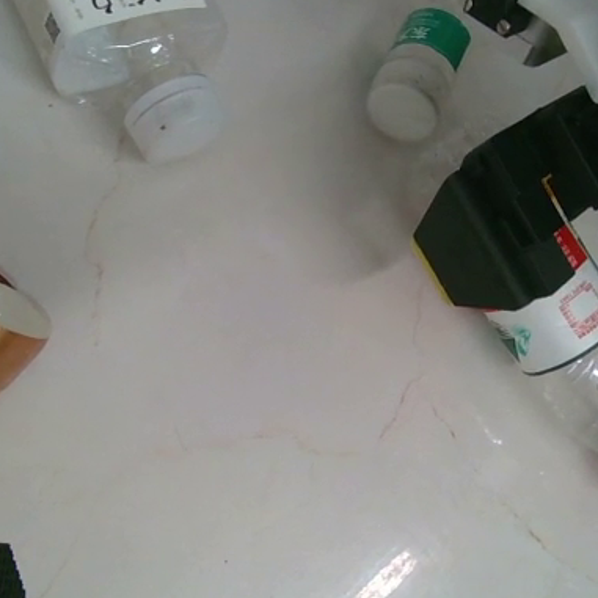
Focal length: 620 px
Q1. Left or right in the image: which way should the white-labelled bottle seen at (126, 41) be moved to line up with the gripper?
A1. right

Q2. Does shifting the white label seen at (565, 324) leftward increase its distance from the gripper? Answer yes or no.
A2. No

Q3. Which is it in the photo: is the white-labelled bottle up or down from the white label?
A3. up

